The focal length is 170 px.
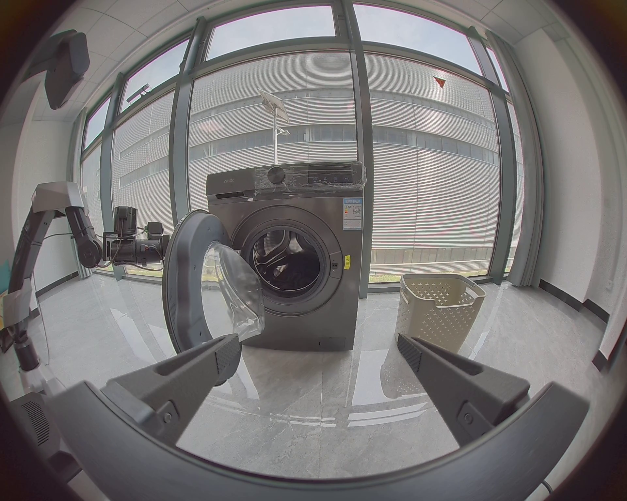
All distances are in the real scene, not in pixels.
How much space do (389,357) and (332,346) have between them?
281 millimetres

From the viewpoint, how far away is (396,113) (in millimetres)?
930

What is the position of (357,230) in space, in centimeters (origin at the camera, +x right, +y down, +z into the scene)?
(15.1, -6.8, 58.3)

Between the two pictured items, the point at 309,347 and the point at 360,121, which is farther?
the point at 360,121

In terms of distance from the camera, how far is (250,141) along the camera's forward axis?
110.0 cm

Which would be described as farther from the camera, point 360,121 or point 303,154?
point 303,154

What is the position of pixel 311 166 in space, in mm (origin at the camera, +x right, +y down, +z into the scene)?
(-10, -280, 535)

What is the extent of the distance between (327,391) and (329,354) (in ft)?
0.660

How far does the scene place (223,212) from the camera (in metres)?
0.588

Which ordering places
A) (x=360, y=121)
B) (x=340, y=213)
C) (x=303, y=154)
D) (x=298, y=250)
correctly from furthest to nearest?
(x=303, y=154) > (x=360, y=121) > (x=298, y=250) > (x=340, y=213)

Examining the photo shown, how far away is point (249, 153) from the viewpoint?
1.127 m

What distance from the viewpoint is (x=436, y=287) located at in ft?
2.528

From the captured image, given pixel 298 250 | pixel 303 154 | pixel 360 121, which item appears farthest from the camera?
pixel 303 154

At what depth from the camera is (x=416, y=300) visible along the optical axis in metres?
0.589

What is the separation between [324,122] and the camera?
104.0 centimetres

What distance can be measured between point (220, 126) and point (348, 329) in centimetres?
166.2

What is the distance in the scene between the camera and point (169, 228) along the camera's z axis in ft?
4.314

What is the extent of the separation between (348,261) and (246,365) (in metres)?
0.664

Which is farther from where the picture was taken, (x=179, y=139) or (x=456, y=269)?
(x=456, y=269)

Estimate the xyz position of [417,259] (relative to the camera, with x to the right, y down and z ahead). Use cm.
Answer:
(83.7, 7.9, 125.5)

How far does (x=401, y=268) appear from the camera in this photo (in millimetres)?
1280

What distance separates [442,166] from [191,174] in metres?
2.038

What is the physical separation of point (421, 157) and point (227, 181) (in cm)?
126.7
